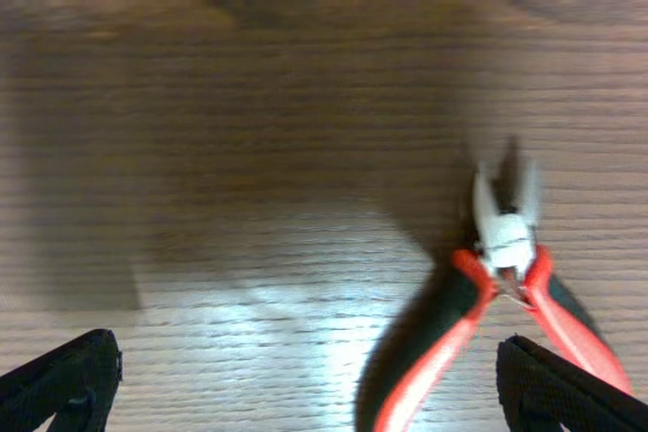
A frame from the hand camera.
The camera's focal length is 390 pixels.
**Question:** How far forward, along the gripper's axis, is the red-handled cutters near (510, 245) from the tips of the jaws? Tell me briefly.
**Answer:** Roughly 1.9 cm ahead of the tips.

**Question:** What lateral offset separates the red-handled cutters near (510, 245) from the gripper's fingertips? Tell me briefly.
**Answer:** Best guess: 5.4 cm right.

**Question:** Robot, how far up or down in your own frame do you need to shift to line up with the red-handled cutters near (510, 245)? Tell me briefly.
**Answer:** About 2.0 cm up.

